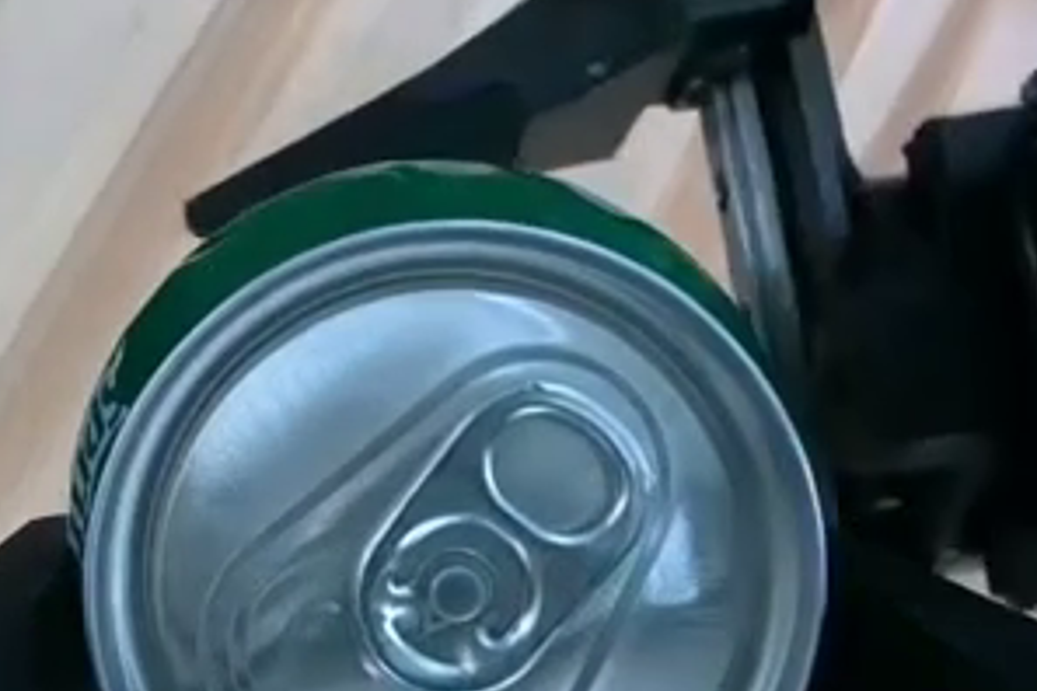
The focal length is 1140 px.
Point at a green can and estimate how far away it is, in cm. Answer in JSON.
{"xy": [445, 504], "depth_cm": 9.0}
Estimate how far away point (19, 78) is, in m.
0.364
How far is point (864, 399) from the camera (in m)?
0.138
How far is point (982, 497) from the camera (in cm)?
13.6
